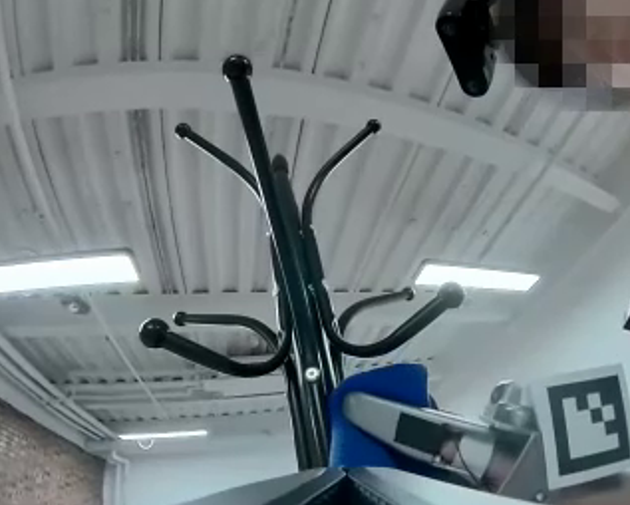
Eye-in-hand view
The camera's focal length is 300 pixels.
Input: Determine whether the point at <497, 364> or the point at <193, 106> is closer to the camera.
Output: Should be the point at <193, 106>.
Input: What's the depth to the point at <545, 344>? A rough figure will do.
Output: It's about 7 feet away.
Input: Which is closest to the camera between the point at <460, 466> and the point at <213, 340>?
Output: The point at <460, 466>.
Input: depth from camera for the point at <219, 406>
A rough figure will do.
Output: The camera is 12 feet from the point at <219, 406>.
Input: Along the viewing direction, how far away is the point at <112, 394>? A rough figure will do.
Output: About 10 feet.
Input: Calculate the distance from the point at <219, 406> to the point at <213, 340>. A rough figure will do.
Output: roughly 5 feet
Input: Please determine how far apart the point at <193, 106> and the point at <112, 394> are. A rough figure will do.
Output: Estimated: 11 feet.
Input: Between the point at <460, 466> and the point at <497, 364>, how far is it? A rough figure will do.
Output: It comes to 11 feet.
